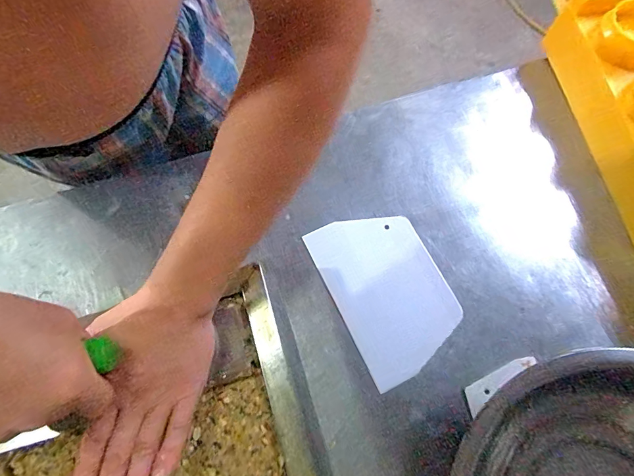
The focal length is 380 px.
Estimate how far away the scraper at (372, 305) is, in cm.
43.7
